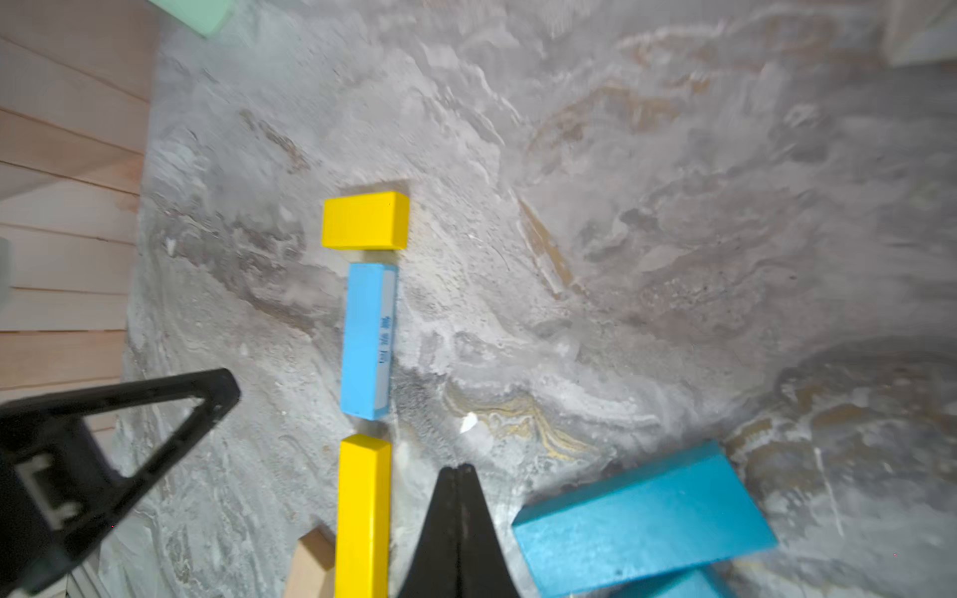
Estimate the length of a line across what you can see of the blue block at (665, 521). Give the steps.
Actual span ~ 9.0 cm
Edges: (529, 569), (746, 493)
Apparent span = sqrt((746 - 529)**2 + (569 - 493)**2) = 230 px
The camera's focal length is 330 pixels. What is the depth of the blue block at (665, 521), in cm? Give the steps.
Depth = focal length * actual span / apparent span = 330 * 9.0 / 230 = 12.9 cm
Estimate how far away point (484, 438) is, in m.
0.176
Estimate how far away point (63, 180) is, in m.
0.392
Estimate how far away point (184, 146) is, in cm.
36.8
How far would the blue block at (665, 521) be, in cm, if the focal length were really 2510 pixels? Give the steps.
Depth = focal length * actual span / apparent span = 2510 * 9.0 / 230 = 98.2 cm
